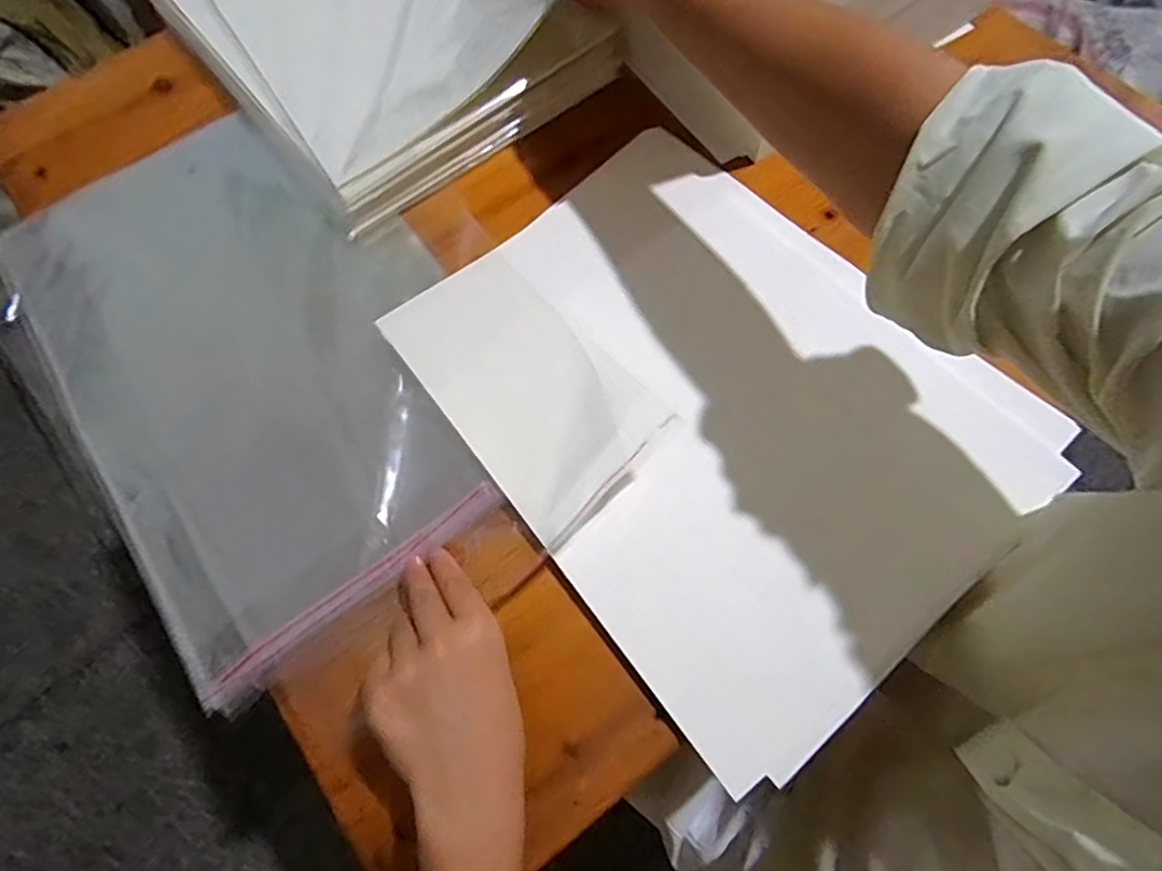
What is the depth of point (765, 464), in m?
0.410
